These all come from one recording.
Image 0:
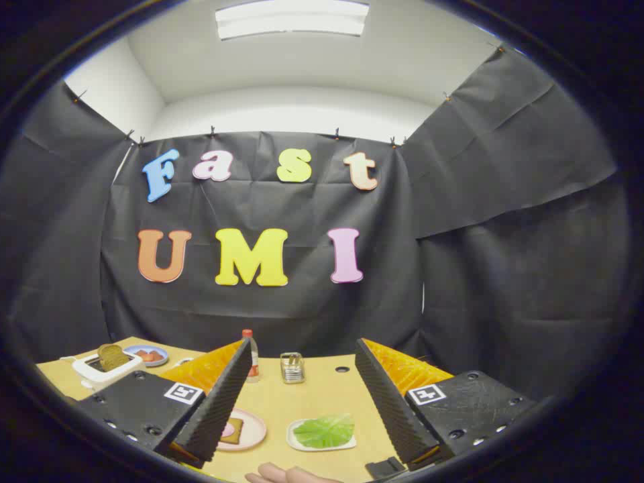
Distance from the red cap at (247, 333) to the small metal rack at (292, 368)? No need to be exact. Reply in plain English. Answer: They're about 20 centimeters apart.
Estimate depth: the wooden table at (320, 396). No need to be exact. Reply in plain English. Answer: About 48 centimeters.
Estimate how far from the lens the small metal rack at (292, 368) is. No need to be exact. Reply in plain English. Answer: Depth: 58 centimeters.
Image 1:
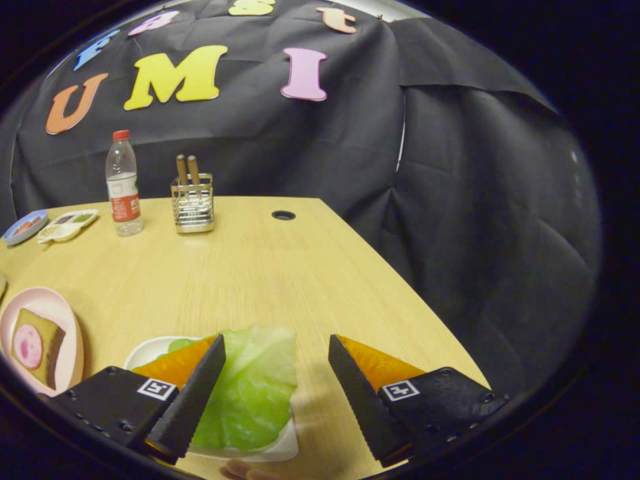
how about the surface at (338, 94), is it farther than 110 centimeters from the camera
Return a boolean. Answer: False
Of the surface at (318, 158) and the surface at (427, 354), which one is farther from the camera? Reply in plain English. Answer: the surface at (318, 158)
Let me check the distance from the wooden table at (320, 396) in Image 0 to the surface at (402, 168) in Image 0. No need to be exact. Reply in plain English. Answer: That's roughly 142 centimeters.
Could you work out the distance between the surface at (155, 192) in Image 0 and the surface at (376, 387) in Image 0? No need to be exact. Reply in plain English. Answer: Just about 137 centimeters.
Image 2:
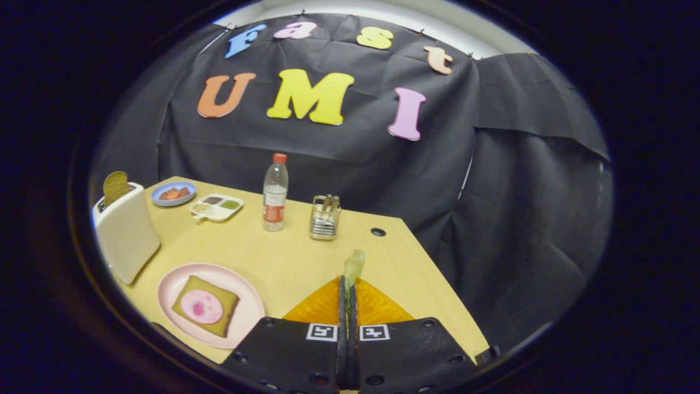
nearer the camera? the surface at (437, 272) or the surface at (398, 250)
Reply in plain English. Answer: The nearer one is the surface at (437, 272).
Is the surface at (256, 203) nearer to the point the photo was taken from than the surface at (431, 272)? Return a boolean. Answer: False
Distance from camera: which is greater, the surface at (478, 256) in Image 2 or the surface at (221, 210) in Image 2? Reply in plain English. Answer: It's the surface at (478, 256) in Image 2.
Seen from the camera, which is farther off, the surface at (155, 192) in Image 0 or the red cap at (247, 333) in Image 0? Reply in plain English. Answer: Farther: the surface at (155, 192) in Image 0
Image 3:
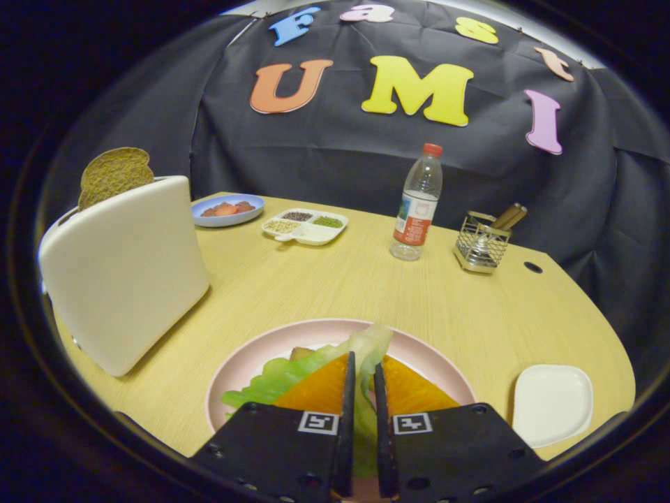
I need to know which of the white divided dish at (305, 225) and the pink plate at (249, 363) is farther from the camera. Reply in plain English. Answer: That's the white divided dish.
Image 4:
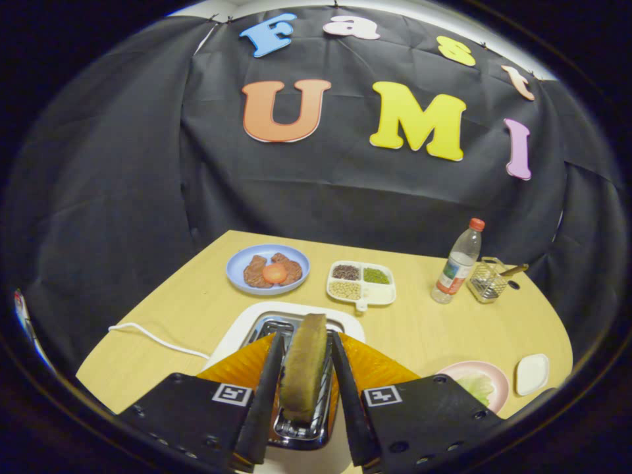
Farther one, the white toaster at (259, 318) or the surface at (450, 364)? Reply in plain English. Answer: My answer is the surface at (450, 364).
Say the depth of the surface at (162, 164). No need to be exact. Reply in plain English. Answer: The depth is 58 centimeters.
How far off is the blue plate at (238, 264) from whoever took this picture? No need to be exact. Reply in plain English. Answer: That's 49 centimeters.
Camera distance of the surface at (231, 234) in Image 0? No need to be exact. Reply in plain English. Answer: Looks like 100 centimeters.
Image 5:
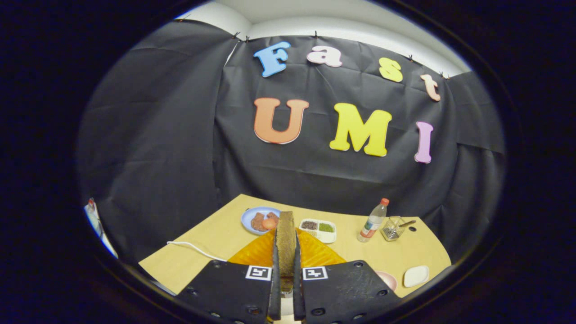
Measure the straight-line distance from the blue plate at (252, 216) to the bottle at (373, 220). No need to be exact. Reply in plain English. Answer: Looks like 50 centimeters.
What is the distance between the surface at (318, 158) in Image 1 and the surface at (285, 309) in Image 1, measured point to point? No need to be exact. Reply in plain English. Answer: Just about 66 centimeters.
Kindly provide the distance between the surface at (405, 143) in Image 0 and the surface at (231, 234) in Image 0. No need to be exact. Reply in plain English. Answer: The distance is about 128 centimeters.
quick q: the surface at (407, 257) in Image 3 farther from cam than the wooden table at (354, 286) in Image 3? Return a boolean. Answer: True
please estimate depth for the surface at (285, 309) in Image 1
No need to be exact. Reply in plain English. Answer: I'd say 23 centimeters.
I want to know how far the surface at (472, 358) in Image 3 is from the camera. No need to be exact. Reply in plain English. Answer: 18 centimeters, roughly.
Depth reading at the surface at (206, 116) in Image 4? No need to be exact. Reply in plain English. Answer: The surface at (206, 116) in Image 4 sits about 59 centimeters away.
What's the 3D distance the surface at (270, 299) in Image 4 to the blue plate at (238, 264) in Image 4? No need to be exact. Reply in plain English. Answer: Just about 14 centimeters.
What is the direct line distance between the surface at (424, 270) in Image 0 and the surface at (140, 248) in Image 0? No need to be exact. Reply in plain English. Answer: Approximately 153 centimeters.
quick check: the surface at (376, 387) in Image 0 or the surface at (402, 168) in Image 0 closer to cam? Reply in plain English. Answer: The surface at (376, 387) in Image 0 sits closer.
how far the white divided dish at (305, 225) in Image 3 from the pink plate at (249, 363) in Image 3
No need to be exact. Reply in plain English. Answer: 34 centimeters
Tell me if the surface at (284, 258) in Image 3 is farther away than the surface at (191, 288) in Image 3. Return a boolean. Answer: True
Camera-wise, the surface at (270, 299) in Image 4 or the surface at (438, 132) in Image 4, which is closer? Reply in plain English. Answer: That's the surface at (270, 299) in Image 4.
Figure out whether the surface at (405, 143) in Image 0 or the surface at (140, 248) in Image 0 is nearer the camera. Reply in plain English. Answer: The surface at (140, 248) in Image 0, by the look of it.
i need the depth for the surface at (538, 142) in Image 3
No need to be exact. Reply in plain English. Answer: Estimated at 43 centimeters.
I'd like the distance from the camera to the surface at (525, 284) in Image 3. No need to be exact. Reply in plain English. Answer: I'd estimate 32 centimeters.
